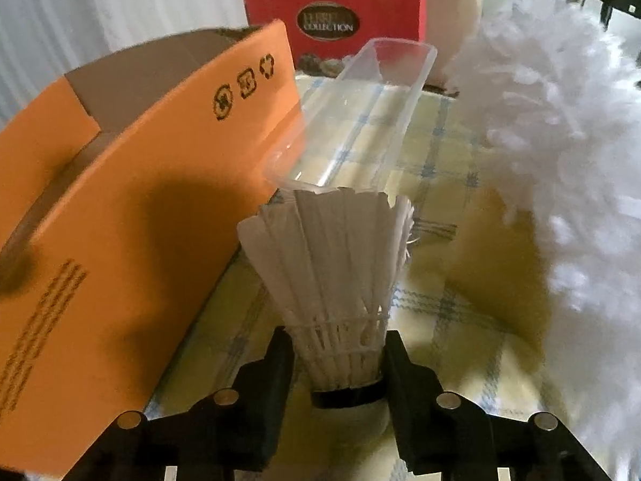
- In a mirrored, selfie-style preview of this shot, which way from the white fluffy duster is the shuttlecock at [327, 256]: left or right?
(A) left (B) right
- (B)
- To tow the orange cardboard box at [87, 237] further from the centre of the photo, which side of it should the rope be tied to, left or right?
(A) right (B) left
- (B)
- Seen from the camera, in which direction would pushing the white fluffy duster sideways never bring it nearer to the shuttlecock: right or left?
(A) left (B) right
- (B)
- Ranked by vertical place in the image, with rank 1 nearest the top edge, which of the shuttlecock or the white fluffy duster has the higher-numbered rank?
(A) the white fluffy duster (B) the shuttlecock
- (B)
